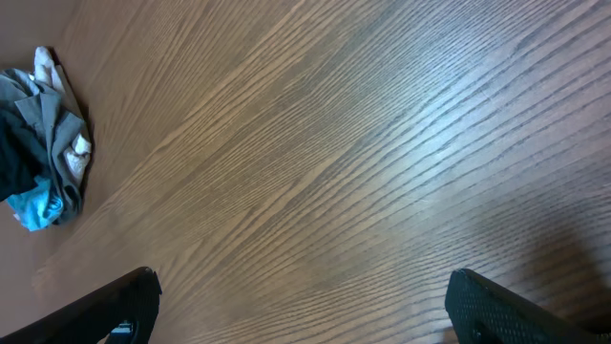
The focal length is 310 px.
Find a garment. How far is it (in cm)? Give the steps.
Pixel: (36, 204)
Edges: (28, 191), (51, 222)
Apparent size = sqrt((51 - 28)^2 + (222 - 191)^2) = 39 px
Physical size: about 7.0 cm
Distance = focal length * physical size / apparent size = 310 * 7.0 / 39 = 55.6 cm
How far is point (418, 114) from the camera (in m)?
0.272
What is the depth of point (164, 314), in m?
0.500
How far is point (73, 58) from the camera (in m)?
0.624
